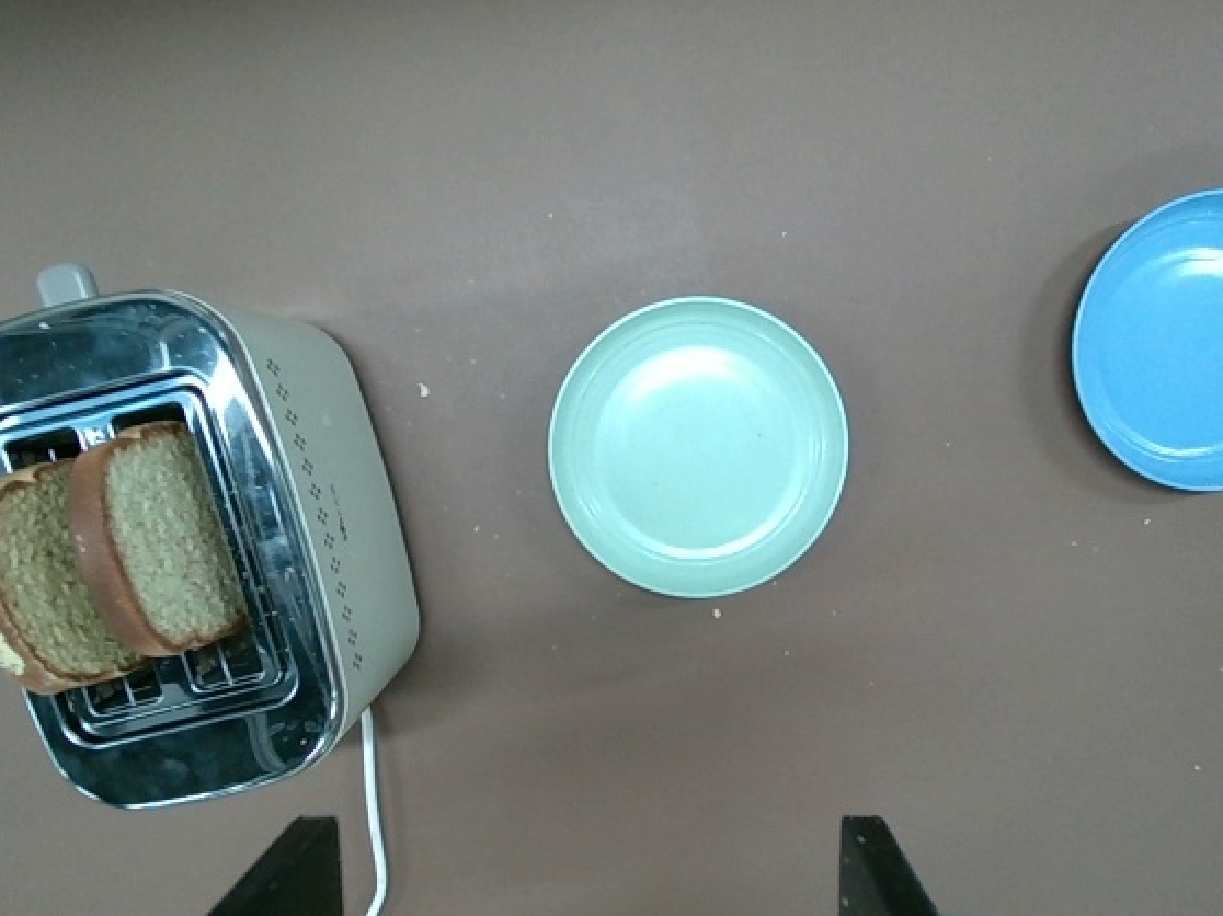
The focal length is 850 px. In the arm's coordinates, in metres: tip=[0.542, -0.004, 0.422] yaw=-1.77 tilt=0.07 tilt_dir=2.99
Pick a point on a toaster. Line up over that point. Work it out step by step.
Toaster: pixel (345, 529)
Spot straight below the gripper: (630, 508)
Gap right in the image ≈ -0.156 m
Gap up in the image ≈ 0.009 m, ignoring height (the point only appears below the landing spot because of the viewpoint)
Image right, in the arm's axes = (cos(yaw), sin(yaw)) = (cos(-1.77), sin(-1.77)) = (-0.198, -0.980)
Image up, in the arm's axes = (-sin(yaw), cos(yaw)) = (0.980, -0.198)
Move = gap right · image right + gap up · image up = -0.156 · (-0.198, -0.980) + 0.009 · (0.980, -0.198) = (0.040, 0.151) m
Goal = tip + move = (0.542, -0.004) + (0.040, 0.151) = (0.582, 0.147) m
Length of the move = √(0.040² + 0.151²) = 0.156 m
Lined up before the move (within 0.02 m)? 0.156 ≥ 0.02, so no
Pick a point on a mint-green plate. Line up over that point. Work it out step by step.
Mint-green plate: pixel (698, 443)
Spot straight below the gripper: (630, 508)
Gap right in the image ≈ 0.047 m
Gap up in the image ≈ 0.043 m
Image right, in the arm's axes = (cos(yaw), sin(yaw)) = (cos(-1.77), sin(-1.77)) = (-0.198, -0.980)
Image up, in the arm's axes = (-sin(yaw), cos(yaw)) = (0.980, -0.198)
Move = gap right · image right + gap up · image up = 0.047 · (-0.198, -0.980) + 0.043 · (0.980, -0.198) = (0.033, -0.055) m
Goal = tip + move = (0.542, -0.004) + (0.033, -0.055) = (0.575, -0.059) m
Length of the move = √(0.033² + (-0.055)²) = 0.064 m
Lined up before the move (within 0.02 m)? 0.064 ≥ 0.02, so no
